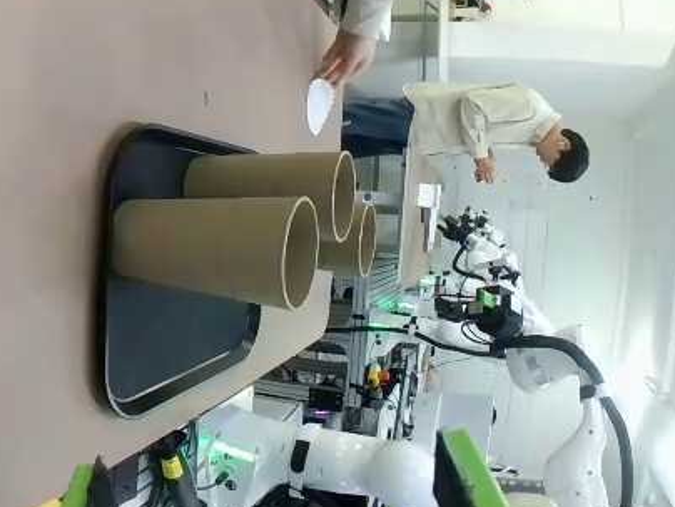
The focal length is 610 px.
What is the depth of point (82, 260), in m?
0.461
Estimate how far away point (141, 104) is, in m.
0.517
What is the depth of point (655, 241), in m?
3.726
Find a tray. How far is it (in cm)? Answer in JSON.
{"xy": [166, 338], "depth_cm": 59.1}
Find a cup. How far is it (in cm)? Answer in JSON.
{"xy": [246, 248], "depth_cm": 42.8}
